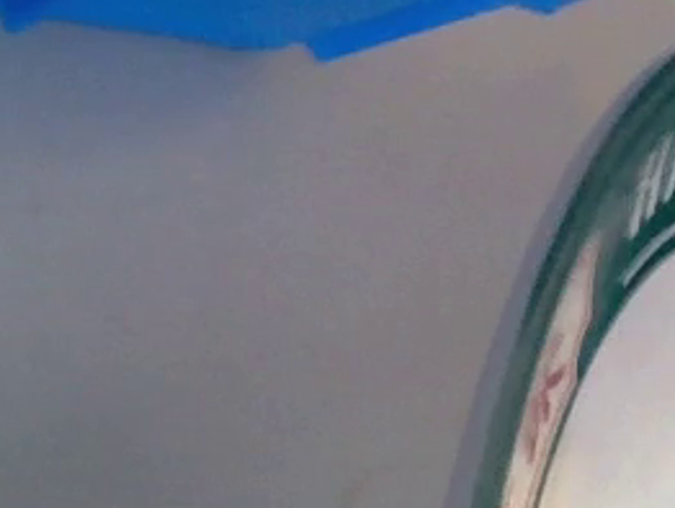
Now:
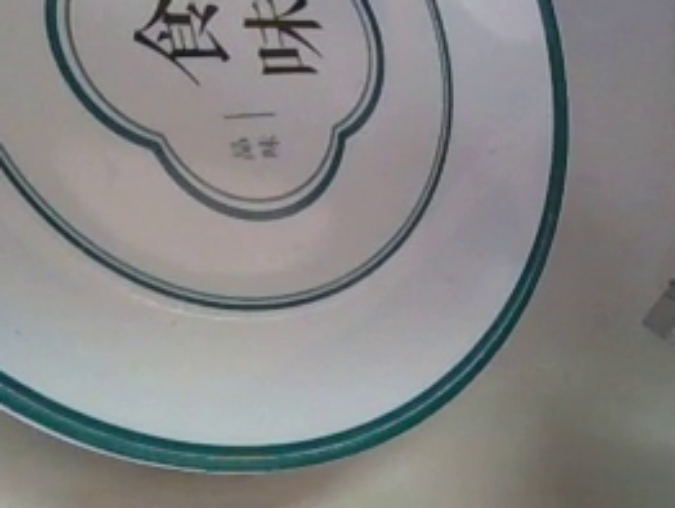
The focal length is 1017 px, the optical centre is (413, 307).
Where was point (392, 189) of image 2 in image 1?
out of view
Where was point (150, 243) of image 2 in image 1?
out of view
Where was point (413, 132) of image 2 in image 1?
out of view
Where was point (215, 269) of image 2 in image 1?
out of view
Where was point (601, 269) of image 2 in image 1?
out of view
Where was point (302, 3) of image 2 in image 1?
out of view
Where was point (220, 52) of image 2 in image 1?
out of view
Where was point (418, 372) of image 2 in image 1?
out of view
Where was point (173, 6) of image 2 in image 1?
out of view
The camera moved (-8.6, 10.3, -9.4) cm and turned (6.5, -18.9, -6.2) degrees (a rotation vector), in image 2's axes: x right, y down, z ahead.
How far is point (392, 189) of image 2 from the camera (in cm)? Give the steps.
In image 1: out of view, so can't triangulate
Estimated depth ~ 23.5 cm
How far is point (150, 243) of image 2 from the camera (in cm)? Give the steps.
In image 1: out of view, so can't triangulate
Estimated depth ~ 19.7 cm
